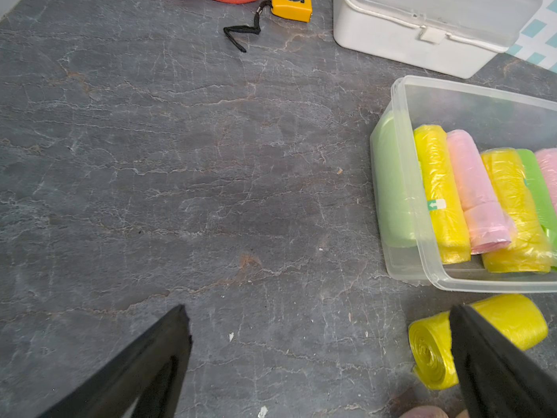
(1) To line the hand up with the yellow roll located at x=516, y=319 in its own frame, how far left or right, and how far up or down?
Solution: Right: 19.3 centimeters and down: 14.5 centimeters
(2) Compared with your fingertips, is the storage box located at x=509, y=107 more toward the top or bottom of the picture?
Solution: Top
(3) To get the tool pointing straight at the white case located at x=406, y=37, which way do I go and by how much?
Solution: Right: 12.8 centimeters and up: 7.9 centimeters
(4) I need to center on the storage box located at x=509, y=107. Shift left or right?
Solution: Right
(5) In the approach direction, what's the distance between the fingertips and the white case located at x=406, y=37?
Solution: 35.7 centimeters
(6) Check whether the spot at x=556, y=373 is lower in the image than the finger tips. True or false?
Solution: True
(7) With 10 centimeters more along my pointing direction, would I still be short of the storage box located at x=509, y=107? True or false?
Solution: True
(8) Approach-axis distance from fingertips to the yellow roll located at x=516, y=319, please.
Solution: 10.6 centimeters
